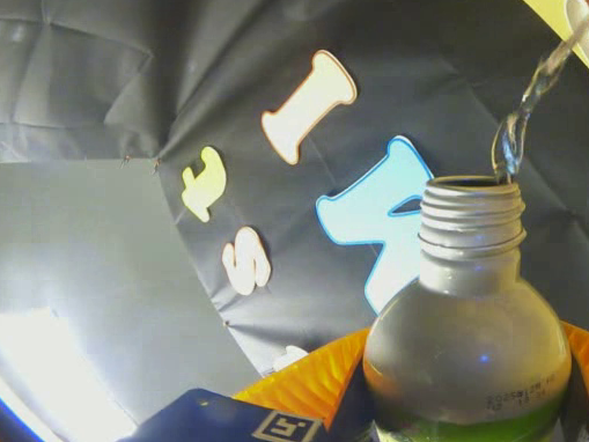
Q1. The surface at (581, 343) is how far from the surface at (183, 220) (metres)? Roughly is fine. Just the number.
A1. 1.36

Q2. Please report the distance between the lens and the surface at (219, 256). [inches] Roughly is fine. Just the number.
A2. 47

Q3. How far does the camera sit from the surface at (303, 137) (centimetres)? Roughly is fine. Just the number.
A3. 88

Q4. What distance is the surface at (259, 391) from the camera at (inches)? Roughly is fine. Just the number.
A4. 4

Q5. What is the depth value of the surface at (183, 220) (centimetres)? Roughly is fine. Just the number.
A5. 136

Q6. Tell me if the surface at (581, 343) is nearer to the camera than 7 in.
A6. yes

